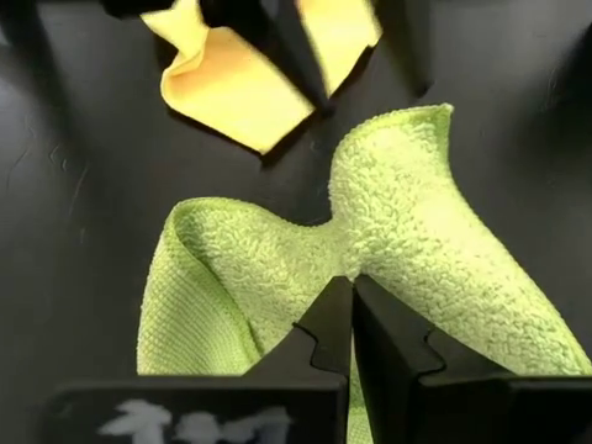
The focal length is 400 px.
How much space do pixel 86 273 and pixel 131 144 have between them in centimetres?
10.3

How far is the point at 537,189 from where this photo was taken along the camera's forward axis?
26.1 cm

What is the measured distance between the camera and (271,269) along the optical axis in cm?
14.8

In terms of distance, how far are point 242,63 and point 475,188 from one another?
208mm

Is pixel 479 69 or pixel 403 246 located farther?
pixel 479 69

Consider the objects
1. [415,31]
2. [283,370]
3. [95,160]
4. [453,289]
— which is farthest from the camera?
[95,160]

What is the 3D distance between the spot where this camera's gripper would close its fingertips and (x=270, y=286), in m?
0.046

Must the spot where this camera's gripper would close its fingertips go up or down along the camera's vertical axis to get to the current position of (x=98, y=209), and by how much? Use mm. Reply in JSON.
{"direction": "up", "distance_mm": 27}

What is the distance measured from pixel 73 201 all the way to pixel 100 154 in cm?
4.2

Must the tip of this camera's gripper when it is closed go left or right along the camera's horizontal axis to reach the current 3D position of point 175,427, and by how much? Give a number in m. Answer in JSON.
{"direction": "left", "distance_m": 0.026}

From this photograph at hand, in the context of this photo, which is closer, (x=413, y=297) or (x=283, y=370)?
(x=283, y=370)

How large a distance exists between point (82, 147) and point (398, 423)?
282 mm

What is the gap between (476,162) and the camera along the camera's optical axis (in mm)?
276

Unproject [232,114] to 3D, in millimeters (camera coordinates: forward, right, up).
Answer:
(295, -46, 79)

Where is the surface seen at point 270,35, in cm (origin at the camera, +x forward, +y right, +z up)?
(14.3, -0.9, 6.7)

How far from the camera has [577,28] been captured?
0.398 meters

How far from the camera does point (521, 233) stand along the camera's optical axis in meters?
0.238

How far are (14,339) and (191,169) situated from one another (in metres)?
0.134

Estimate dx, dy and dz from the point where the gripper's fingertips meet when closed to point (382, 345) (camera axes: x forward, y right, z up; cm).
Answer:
(-3.6, 0.1, -0.4)

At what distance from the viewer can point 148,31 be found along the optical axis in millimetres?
377

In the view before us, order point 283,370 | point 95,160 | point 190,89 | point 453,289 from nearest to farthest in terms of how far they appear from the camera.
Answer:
point 283,370 < point 453,289 < point 95,160 < point 190,89

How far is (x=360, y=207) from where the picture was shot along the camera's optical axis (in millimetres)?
117

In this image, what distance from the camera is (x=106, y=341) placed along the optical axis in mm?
196

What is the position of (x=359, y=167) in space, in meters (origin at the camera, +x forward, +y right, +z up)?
(0.119, 0.019, 0.016)

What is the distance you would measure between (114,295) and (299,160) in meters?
0.140

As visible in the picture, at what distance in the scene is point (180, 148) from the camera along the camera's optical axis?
10.99 inches
